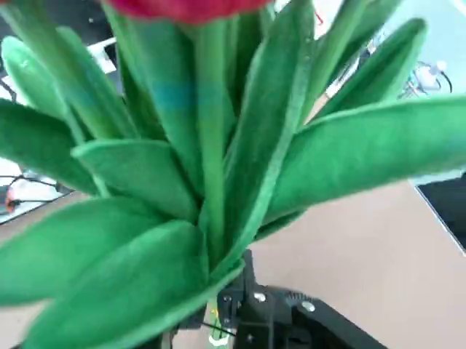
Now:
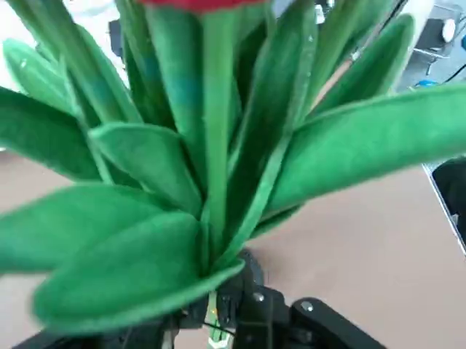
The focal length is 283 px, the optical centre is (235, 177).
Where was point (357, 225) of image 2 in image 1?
[366, 241]
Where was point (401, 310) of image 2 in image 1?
[425, 313]
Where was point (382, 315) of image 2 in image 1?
[410, 322]
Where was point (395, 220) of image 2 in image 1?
[397, 229]
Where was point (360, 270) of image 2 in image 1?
[380, 283]
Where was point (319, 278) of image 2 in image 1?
[346, 299]
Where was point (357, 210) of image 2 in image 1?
[363, 226]
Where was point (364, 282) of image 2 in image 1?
[386, 294]
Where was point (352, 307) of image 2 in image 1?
[382, 321]
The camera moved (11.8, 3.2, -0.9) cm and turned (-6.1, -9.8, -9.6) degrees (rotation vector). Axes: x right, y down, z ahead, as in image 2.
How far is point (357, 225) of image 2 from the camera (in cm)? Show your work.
In image 1: (366, 241)
Lens distortion: small
Without the rotation = (366, 241) rotated by (6.1, 9.8, 9.6) degrees = (415, 241)
Shift in x = 415 − 357 = 58 px
Pixels from centre = 415 − 235 = 180 px
Depth = (focal length × move right − pixels from centre × move ahead) ÷ shift = (283 × 11.8 − 180 × (-0.9)) ÷ 58 = (3339.4 − (-162)) ÷ 58 = 3501.4 ÷ 58 = 60.4 cm
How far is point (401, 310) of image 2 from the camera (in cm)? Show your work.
In image 1: (425, 313)
Lens distortion: small
Without the rotation = (425, 313) rotated by (6.1, 9.8, 9.6) degrees = (465, 328)
Shift in x = 465 − 401 = 64 px
Pixels from centre = 465 − 235 = 230 px
Depth = (focal length × move right − pixels from centre × move ahead) ÷ shift = (283 × 11.8 − 230 × (-0.9)) ÷ 64 = (3339.4 − (-207)) ÷ 64 = 3546.4 ÷ 64 = 55.4 cm
